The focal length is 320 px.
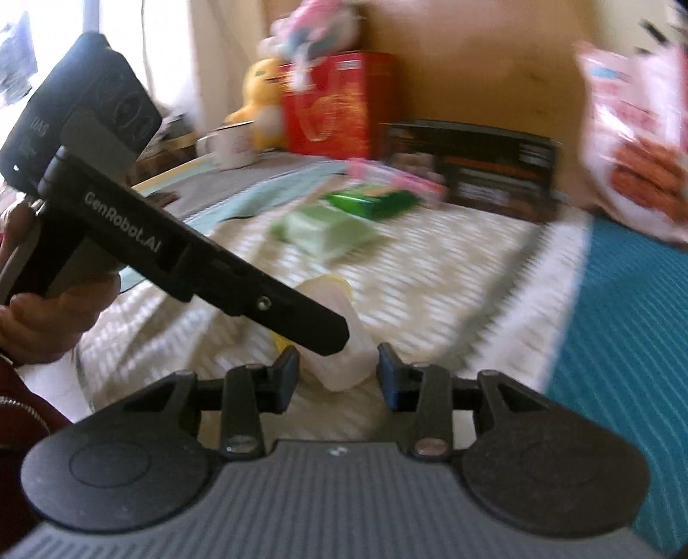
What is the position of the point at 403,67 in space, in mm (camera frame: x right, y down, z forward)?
(118, -371, 480)

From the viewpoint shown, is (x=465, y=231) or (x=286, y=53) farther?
(x=286, y=53)

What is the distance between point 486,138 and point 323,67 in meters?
0.345

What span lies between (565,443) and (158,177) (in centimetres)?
76.5

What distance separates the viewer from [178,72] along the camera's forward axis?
747 mm

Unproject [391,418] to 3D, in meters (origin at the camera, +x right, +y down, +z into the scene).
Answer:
(0.024, 0.064, 0.130)

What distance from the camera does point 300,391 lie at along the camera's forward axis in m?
0.149

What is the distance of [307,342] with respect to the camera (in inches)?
4.50

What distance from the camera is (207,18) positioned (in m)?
0.633

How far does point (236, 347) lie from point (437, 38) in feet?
1.771

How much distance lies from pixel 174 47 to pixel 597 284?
1.111m

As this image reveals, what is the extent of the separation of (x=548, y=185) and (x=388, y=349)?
254 millimetres

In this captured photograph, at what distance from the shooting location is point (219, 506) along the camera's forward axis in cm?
3.9

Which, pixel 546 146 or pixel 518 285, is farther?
pixel 546 146

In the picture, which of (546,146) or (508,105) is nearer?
(546,146)

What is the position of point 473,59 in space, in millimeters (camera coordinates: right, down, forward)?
(214, -338, 386)

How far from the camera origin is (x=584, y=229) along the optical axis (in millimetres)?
246

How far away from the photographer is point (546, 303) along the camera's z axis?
0.560 feet

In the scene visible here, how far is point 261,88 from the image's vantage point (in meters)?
0.565

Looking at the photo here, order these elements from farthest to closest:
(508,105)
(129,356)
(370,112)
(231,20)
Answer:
(231,20), (370,112), (508,105), (129,356)

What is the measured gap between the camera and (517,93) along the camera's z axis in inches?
14.66

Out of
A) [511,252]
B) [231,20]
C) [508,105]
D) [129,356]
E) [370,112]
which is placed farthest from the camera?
[231,20]

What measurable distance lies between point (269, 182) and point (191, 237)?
1.191 ft
